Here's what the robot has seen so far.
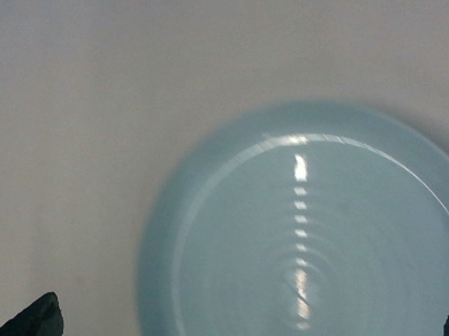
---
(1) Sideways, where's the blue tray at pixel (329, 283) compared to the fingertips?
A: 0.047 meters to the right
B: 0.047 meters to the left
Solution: A: 0.047 meters to the right
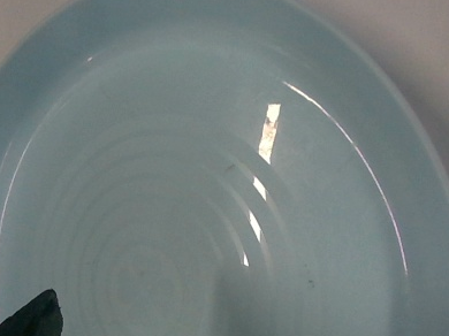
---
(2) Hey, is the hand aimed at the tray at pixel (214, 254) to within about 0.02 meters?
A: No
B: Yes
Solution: B: Yes
